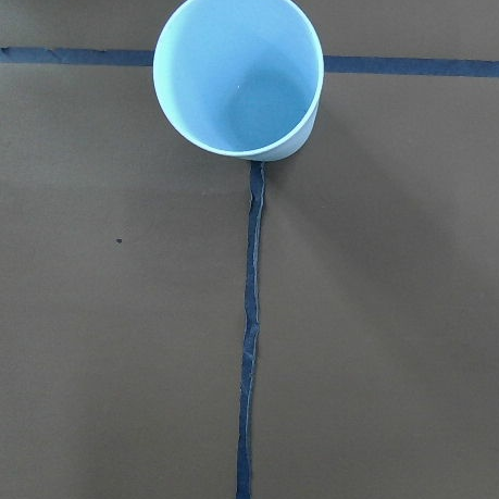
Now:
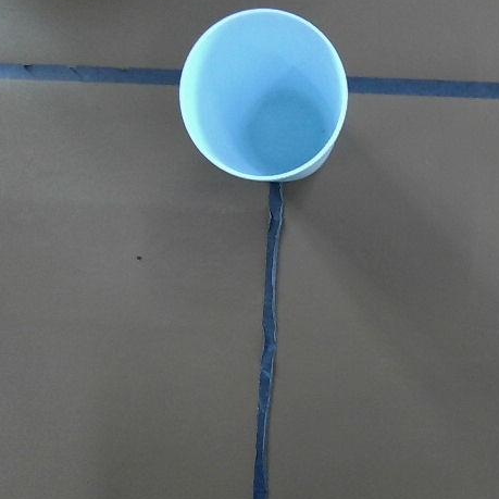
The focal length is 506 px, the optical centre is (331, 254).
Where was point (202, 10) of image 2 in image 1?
out of view
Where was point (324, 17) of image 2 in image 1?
out of view
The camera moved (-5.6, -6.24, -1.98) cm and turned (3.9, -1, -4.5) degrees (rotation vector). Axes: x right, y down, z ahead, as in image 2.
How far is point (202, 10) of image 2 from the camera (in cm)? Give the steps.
Match in image 1: out of view, so can't triangulate
Depth by eye: about 34.9 cm
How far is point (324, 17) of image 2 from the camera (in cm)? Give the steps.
Match in image 1: out of view, so can't triangulate
Depth by eye: about 34.3 cm
